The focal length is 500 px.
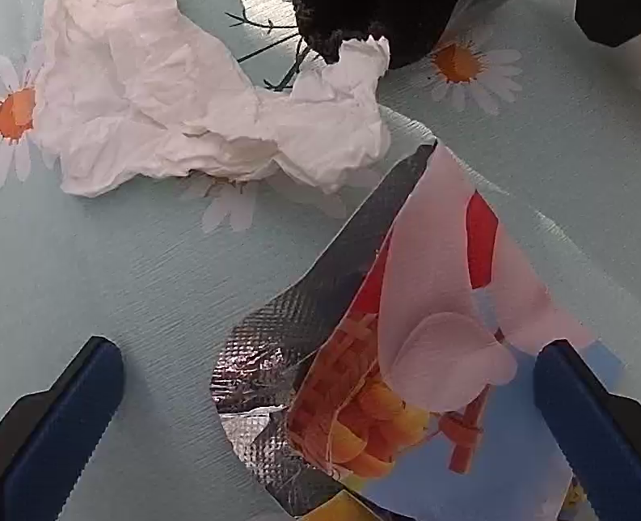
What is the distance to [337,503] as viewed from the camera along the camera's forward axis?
3.61 inches

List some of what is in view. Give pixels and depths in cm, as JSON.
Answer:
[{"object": "colourful foil snack bag", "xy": [409, 423], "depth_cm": 9.8}]

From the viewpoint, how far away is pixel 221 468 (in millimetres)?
111

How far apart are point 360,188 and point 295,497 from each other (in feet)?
0.257

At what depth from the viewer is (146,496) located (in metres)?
0.108

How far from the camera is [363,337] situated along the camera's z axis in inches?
3.66

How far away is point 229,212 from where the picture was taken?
128 millimetres

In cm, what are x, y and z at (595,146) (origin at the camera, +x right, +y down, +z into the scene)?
(8.7, -3.4, 13.7)

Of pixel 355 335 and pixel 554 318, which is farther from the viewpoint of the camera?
pixel 554 318

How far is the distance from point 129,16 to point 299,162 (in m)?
0.076

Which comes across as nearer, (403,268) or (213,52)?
(403,268)

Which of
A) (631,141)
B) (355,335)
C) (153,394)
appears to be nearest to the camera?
(355,335)

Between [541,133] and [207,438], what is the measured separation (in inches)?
4.95

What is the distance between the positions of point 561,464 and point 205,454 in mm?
84

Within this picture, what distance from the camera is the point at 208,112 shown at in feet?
0.422

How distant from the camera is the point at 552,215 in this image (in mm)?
130

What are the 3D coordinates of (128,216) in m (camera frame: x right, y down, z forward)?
(-0.051, -0.011, 0.127)

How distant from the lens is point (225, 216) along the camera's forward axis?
0.418ft
